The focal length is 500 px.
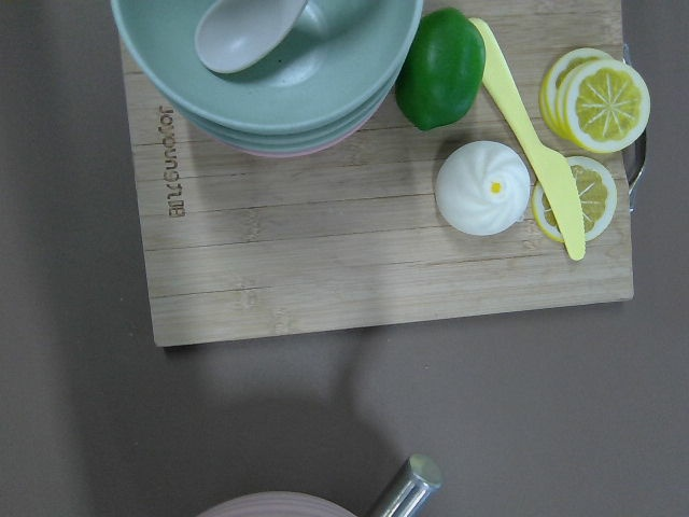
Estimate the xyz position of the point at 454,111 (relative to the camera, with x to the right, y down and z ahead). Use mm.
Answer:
(64, -85, 293)

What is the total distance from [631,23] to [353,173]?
22.4cm

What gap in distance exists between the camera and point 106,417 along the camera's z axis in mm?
343

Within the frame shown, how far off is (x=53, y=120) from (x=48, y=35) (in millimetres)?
54

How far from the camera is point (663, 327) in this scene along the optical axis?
0.367 m

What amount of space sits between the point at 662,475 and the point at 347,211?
0.315 meters

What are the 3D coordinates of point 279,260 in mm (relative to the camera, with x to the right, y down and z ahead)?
(-44, 2, 327)

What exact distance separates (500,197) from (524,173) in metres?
0.025

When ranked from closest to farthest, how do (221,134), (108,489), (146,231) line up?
(221,134) → (146,231) → (108,489)

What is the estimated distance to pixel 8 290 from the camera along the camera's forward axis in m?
0.330

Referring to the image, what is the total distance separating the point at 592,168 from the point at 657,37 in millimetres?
110

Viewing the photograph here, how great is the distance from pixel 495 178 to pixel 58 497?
1.192ft

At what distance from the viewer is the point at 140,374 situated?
34.2 centimetres

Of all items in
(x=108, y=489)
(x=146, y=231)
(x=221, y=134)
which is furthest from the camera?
(x=108, y=489)

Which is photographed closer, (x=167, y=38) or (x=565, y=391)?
(x=167, y=38)

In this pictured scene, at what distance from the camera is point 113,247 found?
33.3 cm

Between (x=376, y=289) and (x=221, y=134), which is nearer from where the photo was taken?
(x=221, y=134)

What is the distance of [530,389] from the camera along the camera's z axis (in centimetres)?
36.4

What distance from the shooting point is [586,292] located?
34.6cm

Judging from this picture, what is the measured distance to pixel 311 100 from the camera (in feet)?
0.814

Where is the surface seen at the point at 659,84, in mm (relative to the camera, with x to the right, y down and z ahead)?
(222, -122, 351)

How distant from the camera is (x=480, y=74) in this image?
0.943 ft

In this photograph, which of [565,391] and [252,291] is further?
[565,391]
